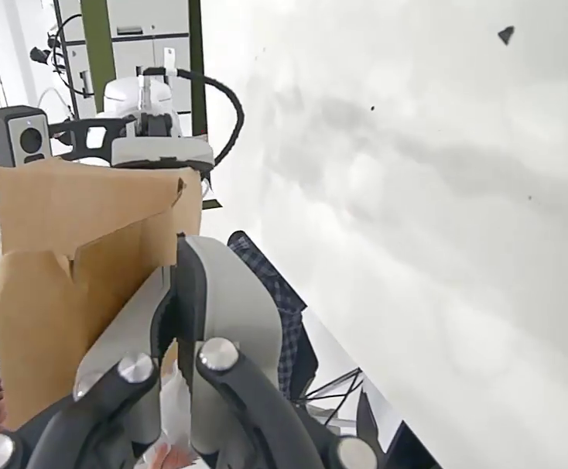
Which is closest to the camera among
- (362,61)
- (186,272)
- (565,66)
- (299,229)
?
(186,272)

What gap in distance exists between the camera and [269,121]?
1.427 feet

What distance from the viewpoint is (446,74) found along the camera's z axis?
0.232 m

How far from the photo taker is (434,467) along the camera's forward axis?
669mm

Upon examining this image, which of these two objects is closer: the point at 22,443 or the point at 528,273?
the point at 22,443

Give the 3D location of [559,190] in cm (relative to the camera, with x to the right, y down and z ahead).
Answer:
(12.1, -1.9, 18.9)

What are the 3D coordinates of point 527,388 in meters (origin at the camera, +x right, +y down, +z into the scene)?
(0.130, 0.083, 0.217)

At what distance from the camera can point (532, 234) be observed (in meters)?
0.204

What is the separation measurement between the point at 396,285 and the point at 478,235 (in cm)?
8.3

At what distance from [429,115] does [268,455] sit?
0.760 ft

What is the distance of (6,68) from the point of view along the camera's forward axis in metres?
5.516

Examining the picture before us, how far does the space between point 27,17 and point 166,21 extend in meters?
6.198

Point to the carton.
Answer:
[72, 258]

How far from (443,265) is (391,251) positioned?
0.048 meters

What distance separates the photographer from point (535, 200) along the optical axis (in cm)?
20.0

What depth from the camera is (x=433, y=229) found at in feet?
0.854

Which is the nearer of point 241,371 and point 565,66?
point 241,371

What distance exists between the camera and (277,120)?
41.9cm
